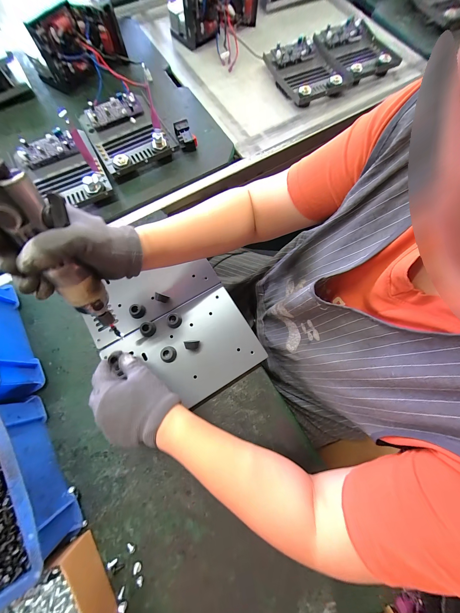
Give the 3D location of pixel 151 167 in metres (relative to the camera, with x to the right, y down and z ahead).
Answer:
(-0.163, -0.289, 0.468)

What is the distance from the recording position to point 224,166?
0.484 m

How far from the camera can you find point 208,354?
1.191ft

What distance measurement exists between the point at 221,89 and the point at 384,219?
24.17 inches

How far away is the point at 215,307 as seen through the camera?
385mm

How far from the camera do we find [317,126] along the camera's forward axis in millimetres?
525

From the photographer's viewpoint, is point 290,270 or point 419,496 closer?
point 419,496

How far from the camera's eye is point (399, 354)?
0.210 meters

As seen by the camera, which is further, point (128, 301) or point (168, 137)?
point (168, 137)

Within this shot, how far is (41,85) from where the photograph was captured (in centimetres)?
52.4

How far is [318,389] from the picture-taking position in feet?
1.094

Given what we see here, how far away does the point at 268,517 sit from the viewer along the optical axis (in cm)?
23.0

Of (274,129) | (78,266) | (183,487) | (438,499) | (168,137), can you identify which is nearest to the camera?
(438,499)

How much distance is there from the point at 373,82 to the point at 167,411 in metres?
0.871

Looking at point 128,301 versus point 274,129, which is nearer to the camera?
point 128,301

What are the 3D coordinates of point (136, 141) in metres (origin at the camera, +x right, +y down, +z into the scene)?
(-0.200, -0.354, 0.483)

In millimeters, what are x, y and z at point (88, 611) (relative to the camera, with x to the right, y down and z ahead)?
(-160, 345, 256)

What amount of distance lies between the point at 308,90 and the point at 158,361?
696mm

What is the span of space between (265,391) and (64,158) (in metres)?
0.596

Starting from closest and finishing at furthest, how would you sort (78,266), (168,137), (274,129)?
(78,266), (168,137), (274,129)

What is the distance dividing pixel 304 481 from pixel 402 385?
15.3cm

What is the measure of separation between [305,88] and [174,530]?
0.898 m

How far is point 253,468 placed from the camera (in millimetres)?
248
